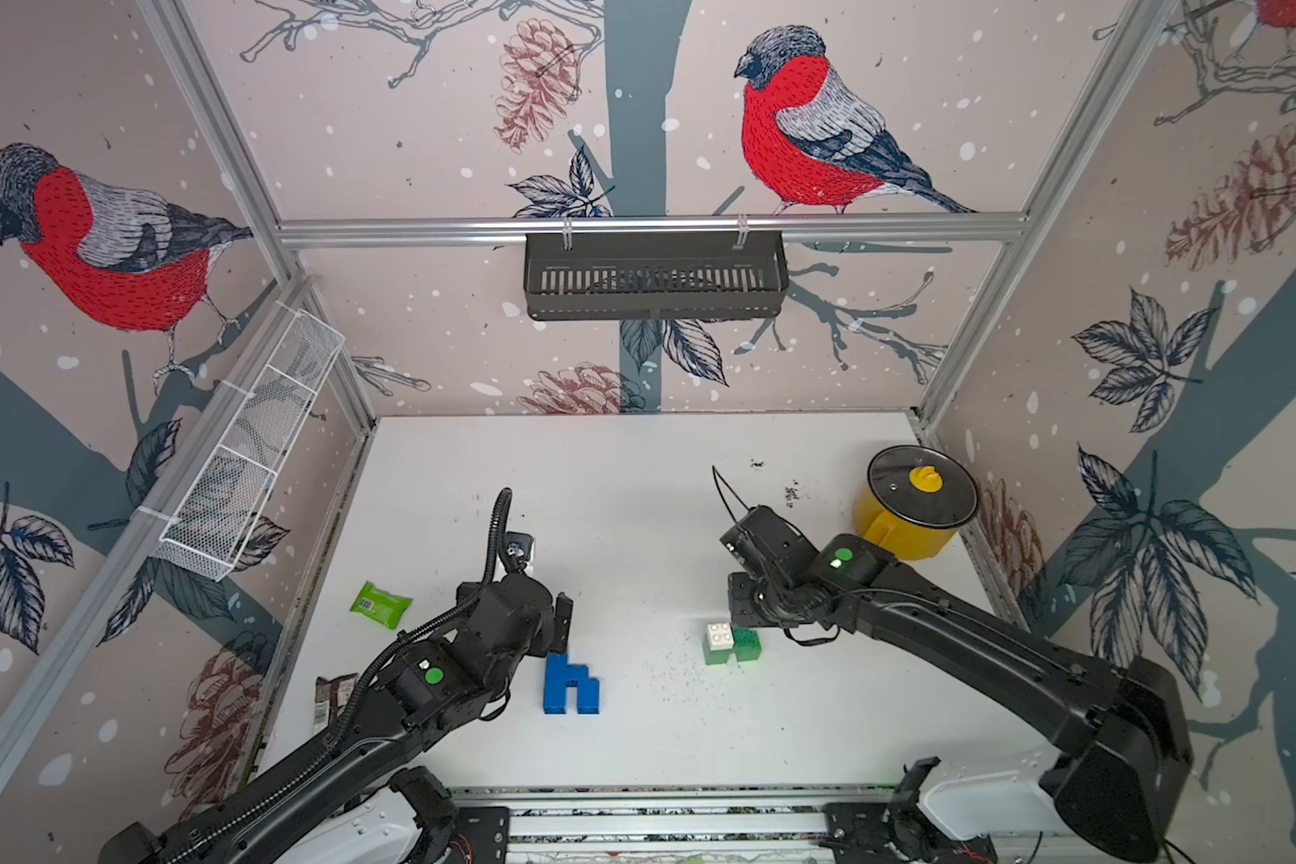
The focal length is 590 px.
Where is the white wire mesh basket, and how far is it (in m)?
(209, 533), 0.731 m
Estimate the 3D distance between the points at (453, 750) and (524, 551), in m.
0.357
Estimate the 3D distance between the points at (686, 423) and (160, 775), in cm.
101.4
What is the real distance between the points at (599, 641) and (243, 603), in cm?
54.3
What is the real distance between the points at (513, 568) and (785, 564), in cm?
29.2
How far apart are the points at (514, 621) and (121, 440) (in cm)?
53.9
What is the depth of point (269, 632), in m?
0.958
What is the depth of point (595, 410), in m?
1.268
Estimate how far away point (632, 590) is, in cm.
97.5
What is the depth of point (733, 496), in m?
0.740
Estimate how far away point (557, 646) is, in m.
0.718
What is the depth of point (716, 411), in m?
1.267
